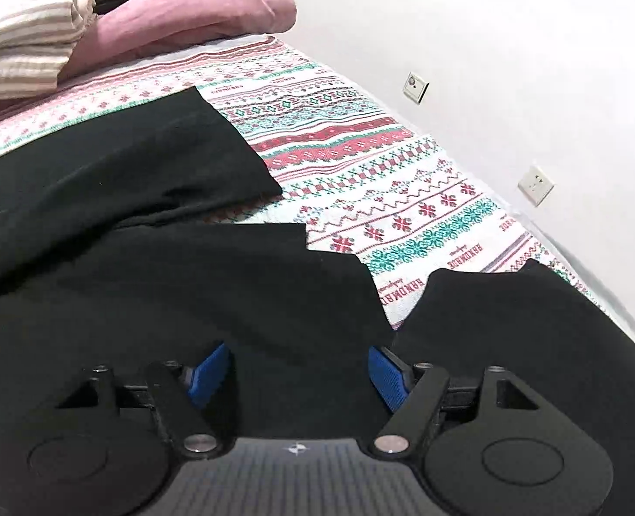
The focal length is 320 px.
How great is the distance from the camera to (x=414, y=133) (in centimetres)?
33.2

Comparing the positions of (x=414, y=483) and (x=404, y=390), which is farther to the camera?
(x=404, y=390)

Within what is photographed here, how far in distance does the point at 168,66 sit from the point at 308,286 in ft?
1.476

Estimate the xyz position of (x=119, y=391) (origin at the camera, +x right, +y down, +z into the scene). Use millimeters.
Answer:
(-57, 38, 74)

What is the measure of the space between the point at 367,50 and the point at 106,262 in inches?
47.46

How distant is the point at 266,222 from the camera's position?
232mm

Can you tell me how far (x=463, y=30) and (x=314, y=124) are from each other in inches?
31.28

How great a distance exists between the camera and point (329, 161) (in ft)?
0.941

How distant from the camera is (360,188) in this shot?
0.887 feet

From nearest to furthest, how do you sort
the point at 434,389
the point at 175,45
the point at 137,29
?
the point at 434,389, the point at 137,29, the point at 175,45

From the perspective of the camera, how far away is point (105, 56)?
38.9 centimetres

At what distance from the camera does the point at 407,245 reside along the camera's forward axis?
23.6 centimetres

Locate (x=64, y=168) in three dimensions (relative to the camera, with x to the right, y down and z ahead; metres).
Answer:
(-0.236, -0.089, 0.227)

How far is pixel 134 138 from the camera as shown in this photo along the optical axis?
0.870ft

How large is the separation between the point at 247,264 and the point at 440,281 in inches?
4.94

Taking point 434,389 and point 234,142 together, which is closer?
point 434,389

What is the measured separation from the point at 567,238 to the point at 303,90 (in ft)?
2.642

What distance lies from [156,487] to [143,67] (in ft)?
1.867

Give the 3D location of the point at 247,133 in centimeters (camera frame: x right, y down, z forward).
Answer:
(-6.8, -12.5, 30.0)

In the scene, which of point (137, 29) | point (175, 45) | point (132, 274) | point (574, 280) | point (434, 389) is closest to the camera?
point (434, 389)

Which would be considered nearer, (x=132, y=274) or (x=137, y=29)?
(x=132, y=274)

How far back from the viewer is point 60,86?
0.354 m

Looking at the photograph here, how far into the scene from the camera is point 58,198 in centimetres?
19.3
